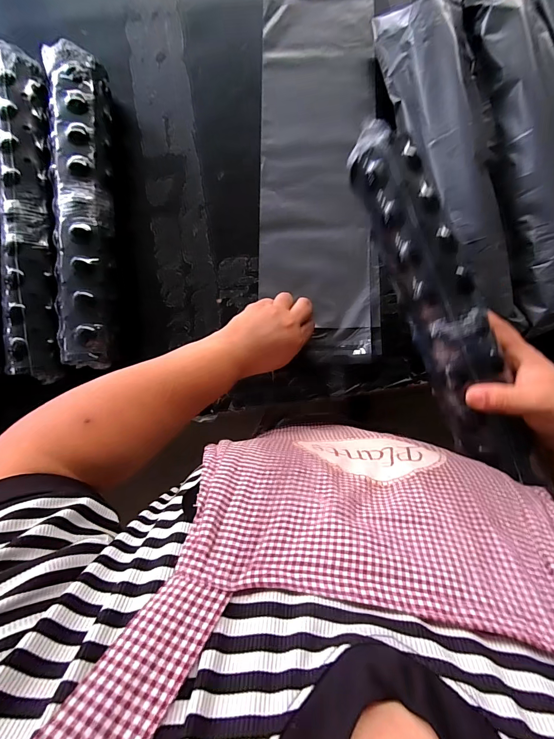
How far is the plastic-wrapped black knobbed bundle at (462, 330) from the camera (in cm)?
34.6
